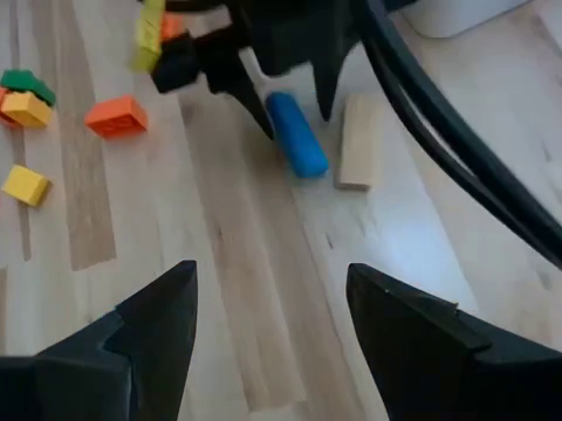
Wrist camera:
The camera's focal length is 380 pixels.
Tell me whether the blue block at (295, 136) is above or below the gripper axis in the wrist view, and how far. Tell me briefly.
0.3 in up relative to the gripper axis.
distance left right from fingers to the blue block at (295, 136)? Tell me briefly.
Estimate: 1.3 in to the right.
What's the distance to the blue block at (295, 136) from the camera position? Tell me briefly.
Approximately 11.9 in.
